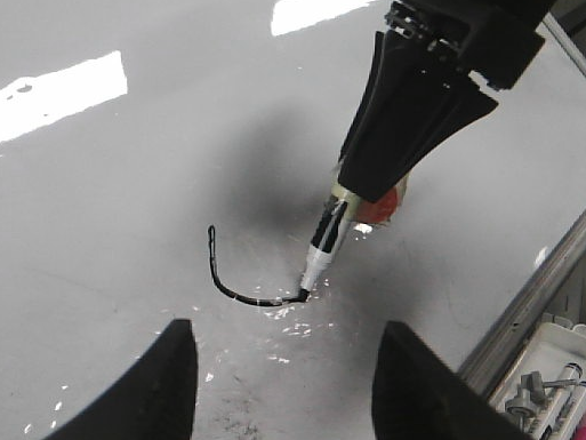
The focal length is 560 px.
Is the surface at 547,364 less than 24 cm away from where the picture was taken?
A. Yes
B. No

B

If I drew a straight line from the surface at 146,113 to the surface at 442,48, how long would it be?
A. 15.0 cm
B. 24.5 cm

A

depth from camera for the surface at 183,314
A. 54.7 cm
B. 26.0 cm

B

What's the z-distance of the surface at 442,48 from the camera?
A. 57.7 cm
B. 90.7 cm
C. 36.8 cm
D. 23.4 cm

D

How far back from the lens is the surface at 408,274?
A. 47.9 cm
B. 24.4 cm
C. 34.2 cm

C

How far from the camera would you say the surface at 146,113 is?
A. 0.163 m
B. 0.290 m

B

